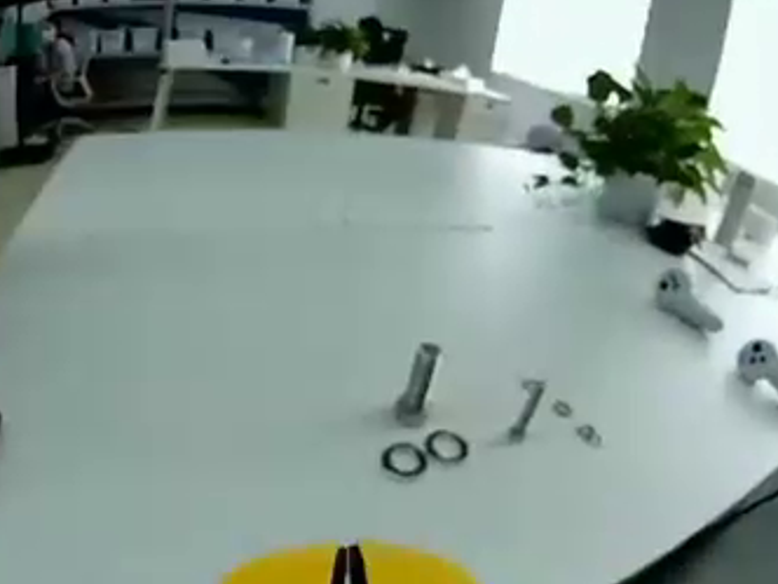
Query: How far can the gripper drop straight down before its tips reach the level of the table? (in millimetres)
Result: 170
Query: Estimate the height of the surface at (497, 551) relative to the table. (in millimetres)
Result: 0
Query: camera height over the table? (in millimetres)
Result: 281
